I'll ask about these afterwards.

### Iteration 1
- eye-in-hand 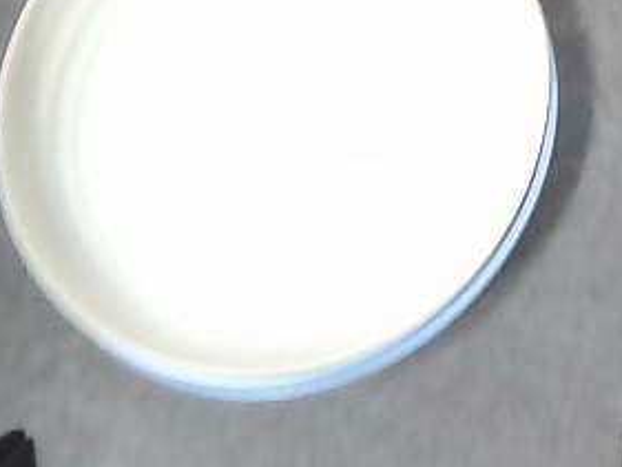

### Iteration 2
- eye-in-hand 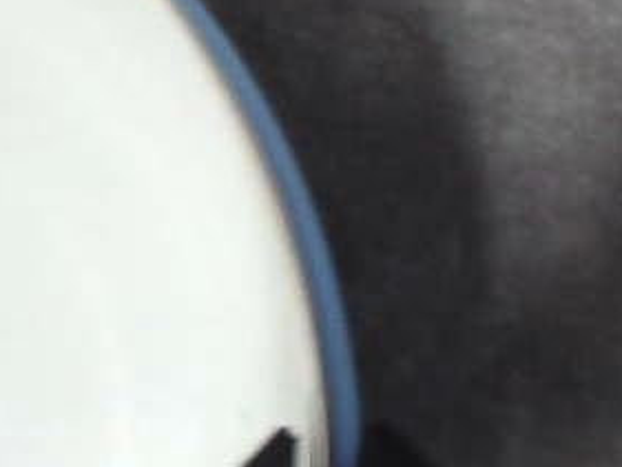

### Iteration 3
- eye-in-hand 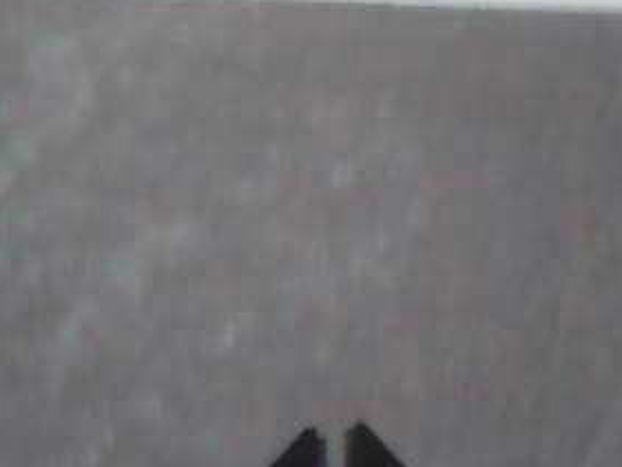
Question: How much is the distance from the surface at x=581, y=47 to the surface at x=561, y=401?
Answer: about 34.9 centimetres

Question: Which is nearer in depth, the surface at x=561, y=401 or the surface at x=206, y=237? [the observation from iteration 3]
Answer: the surface at x=561, y=401

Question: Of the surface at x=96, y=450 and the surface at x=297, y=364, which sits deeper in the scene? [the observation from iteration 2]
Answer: the surface at x=96, y=450

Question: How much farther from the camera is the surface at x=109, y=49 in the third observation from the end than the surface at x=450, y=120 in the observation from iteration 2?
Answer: 26.6 centimetres

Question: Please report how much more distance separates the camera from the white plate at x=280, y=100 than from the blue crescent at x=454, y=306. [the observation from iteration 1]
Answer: about 5.8 centimetres

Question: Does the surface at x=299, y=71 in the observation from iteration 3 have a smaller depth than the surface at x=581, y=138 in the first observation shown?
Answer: no

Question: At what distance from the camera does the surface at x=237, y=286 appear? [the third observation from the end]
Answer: about 36.3 centimetres

